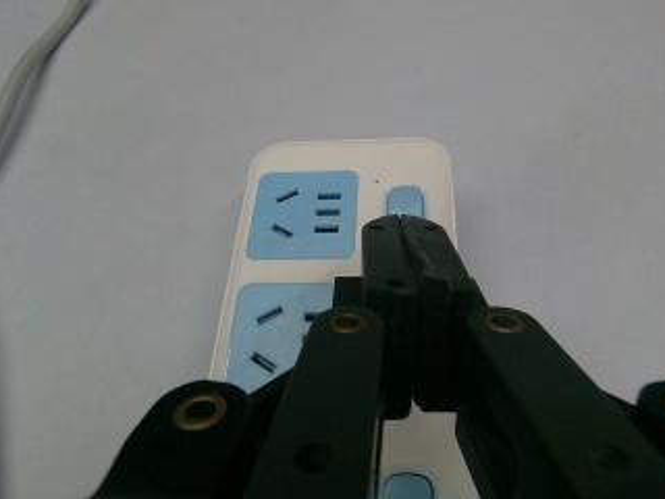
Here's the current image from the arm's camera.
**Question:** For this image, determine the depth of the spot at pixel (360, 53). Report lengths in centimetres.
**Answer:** About 22.1 centimetres.

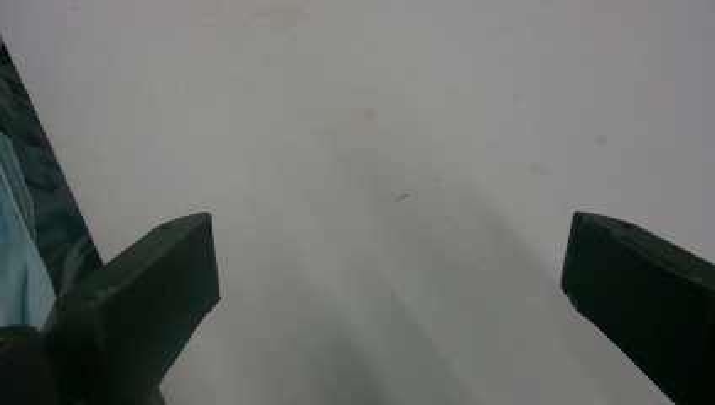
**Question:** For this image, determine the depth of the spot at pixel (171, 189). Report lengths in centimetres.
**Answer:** About 16.8 centimetres.

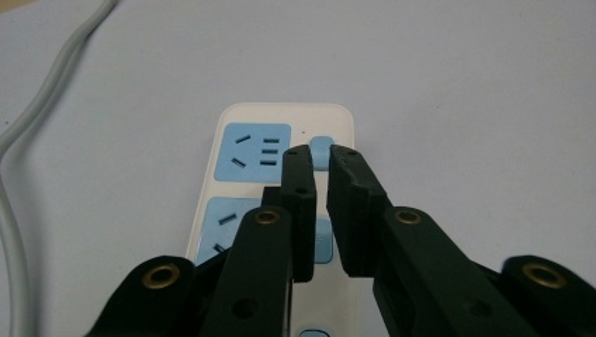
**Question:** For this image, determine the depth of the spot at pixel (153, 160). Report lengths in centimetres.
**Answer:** About 18.4 centimetres.

